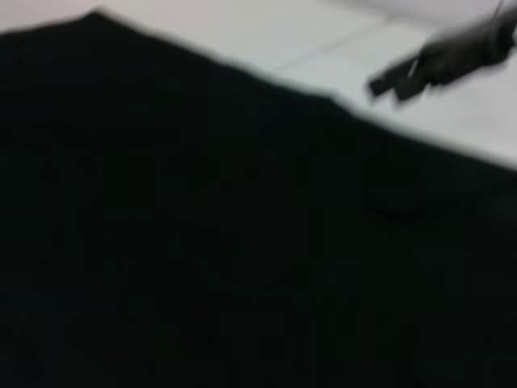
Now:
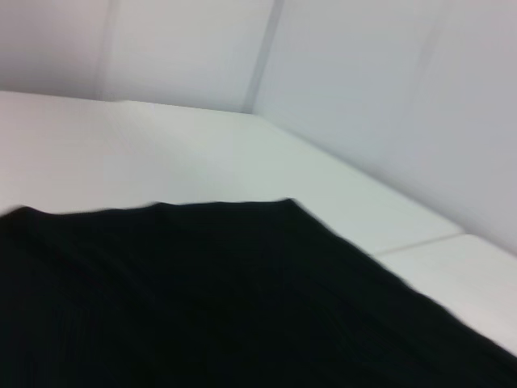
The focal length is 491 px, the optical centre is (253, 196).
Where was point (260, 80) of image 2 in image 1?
out of view
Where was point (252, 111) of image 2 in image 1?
out of view
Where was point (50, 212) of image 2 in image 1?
out of view
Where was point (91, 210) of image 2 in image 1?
out of view
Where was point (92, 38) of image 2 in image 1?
out of view
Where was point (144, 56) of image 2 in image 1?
out of view
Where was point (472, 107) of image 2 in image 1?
out of view
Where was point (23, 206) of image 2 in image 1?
out of view
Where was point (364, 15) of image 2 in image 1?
out of view
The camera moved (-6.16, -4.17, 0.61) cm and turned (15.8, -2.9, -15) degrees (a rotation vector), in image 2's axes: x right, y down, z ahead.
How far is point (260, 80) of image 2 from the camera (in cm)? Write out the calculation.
Match in image 1: out of view, so can't triangulate
Depth by eye ≈ 123.5 cm
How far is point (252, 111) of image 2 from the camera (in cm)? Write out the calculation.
Match in image 1: out of view, so can't triangulate
Depth by eye ≈ 126.1 cm
